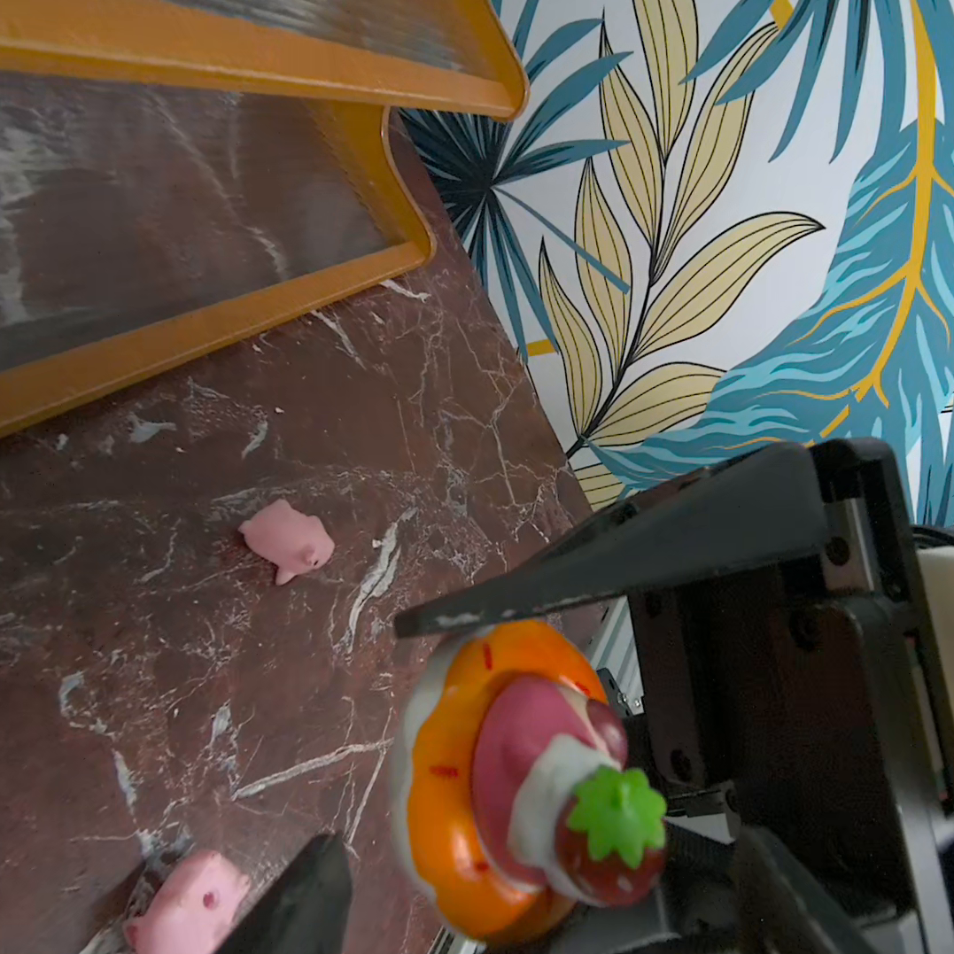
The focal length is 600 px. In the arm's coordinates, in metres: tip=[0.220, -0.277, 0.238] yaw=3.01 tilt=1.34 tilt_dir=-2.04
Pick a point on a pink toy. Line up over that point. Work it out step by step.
Pink toy: at (518, 781)
Going straight down, the gripper lands at: (539, 855)
Offset right in the picture: about -0.009 m
Offset up in the picture: about 0.008 m
Picture right, in the arm's axes = (cos(yaw), sin(yaw)) = (cos(3.01), sin(3.01)) = (-0.991, 0.131)
Picture up, in the arm's axes = (-sin(yaw), cos(yaw)) = (-0.131, -0.991)
Move = offset right * picture right + offset up * picture up = -0.009 * (-0.991, 0.131) + 0.008 * (-0.131, -0.991) = (0.008, -0.009) m
New position = tip + move = (0.220, -0.277) + (0.008, -0.009) = (0.228, -0.286) m
Distance to move = sqrt(0.008^2 + (-0.009)^2) = 0.012 m
Lined up already (within 0.02 m)? 0.012 < 0.02, so yes
